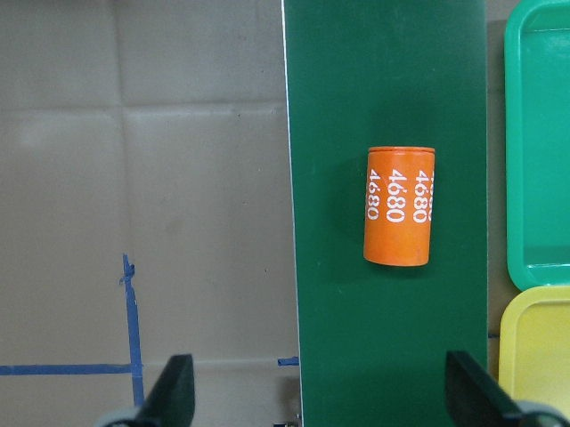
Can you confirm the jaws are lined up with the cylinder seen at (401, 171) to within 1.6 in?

no

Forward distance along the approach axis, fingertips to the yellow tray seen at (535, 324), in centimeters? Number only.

22.6

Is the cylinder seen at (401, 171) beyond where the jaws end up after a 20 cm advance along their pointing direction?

no

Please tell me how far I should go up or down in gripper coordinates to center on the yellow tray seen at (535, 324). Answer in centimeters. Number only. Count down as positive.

6.9

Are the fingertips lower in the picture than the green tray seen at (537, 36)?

yes

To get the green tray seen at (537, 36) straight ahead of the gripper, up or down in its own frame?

up

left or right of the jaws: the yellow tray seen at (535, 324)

right

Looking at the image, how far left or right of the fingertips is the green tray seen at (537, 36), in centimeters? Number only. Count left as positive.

-21.2

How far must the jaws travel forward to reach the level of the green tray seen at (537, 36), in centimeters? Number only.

22.4

